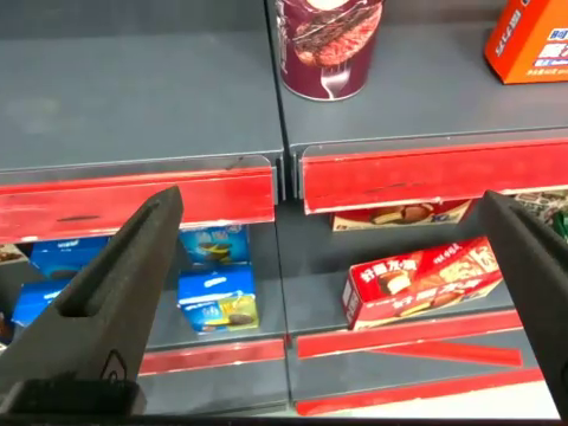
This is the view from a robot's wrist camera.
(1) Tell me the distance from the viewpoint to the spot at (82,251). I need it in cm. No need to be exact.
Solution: I'd say 52 cm.
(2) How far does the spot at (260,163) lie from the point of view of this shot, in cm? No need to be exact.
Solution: About 25 cm from the camera.
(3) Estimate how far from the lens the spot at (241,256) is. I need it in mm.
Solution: 562 mm or so.
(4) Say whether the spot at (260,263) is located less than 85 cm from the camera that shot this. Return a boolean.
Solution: true
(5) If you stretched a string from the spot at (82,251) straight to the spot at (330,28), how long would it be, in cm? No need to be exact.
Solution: About 44 cm apart.
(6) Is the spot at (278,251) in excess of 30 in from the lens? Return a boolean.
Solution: false
